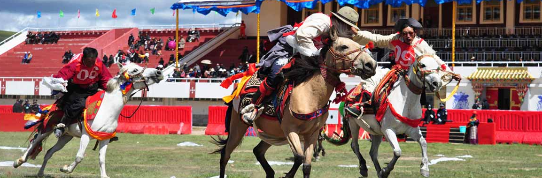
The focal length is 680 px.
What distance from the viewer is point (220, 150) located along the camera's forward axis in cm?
1088

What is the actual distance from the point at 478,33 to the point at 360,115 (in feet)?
102

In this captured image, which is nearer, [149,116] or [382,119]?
[382,119]

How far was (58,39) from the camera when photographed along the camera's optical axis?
5393 cm

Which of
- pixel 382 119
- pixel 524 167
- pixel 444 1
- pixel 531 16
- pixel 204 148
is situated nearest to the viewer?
pixel 382 119

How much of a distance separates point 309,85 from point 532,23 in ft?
117

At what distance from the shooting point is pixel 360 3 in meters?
35.7

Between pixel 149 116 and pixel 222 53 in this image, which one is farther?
pixel 222 53

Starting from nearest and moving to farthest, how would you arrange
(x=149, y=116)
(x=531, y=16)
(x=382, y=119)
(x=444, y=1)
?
(x=382, y=119), (x=149, y=116), (x=444, y=1), (x=531, y=16)

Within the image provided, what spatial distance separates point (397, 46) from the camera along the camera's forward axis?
11450mm

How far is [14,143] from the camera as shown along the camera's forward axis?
20.8 metres

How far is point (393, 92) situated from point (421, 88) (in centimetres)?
51

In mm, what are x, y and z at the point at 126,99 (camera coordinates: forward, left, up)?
(11761, 2517, -175)

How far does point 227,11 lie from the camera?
134ft

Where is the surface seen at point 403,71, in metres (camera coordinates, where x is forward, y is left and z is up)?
(11.22, -2.19, 0.29)

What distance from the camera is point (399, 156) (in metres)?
10.4

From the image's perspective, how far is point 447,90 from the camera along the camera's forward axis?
33.2 meters

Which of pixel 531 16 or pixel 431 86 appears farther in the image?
pixel 531 16

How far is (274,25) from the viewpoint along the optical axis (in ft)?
156

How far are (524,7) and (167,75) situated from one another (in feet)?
72.7

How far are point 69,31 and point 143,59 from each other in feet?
43.9

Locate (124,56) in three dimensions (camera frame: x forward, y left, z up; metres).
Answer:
(45.83, 9.90, 2.21)

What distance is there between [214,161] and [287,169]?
8.29 ft
